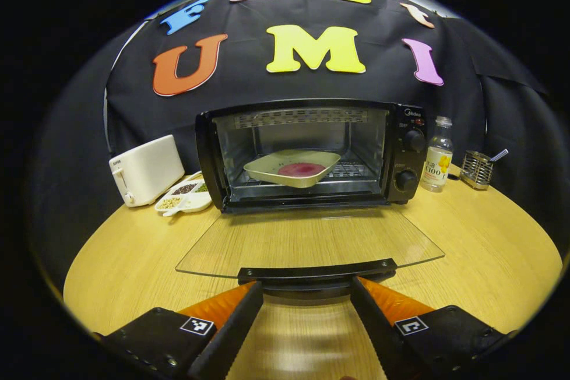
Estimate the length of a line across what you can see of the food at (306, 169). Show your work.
Actual size ≈ 8.0 cm
Edge pixels: (278, 169), (323, 169)
Size in pixels = 323 − 278 = 45 px
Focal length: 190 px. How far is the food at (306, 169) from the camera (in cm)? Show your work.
Depth = focal length × actual size ÷ size in pixels = 190 × 8.0 ÷ 45 = 33.8 cm
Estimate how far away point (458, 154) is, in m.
0.66
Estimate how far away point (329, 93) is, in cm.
51.6
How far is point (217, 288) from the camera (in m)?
0.18
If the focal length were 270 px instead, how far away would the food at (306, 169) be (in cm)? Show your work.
Depth = focal length × actual size ÷ size in pixels = 270 × 8.0 ÷ 45 = 48.0 cm
